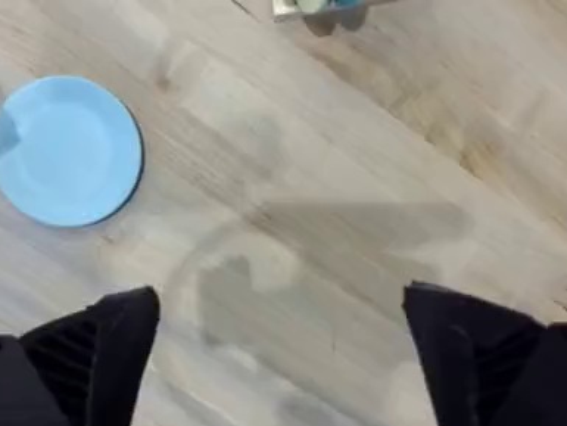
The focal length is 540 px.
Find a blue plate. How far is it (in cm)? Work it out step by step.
Position in the image: (67, 146)
Opposite edges: (65, 77), (65, 226)
Size in the image = 226 − 77 = 149 px
True size ≈ 11.3 cm
Distance from the camera = focal length × true size / size in the image = 540 × 11.3 / 149 = 41.0 cm
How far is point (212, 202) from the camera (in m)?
0.43
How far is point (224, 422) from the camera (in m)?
0.45
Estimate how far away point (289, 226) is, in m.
0.44
